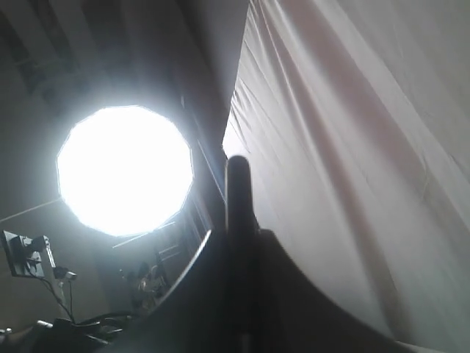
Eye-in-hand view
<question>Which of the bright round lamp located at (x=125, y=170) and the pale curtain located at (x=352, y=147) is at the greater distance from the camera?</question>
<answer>My answer is the bright round lamp.</answer>
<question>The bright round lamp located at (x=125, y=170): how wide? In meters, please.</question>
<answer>0.866 m, roughly.</answer>
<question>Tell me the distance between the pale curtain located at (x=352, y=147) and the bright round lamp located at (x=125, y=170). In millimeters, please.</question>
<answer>I get 1994 mm.</answer>
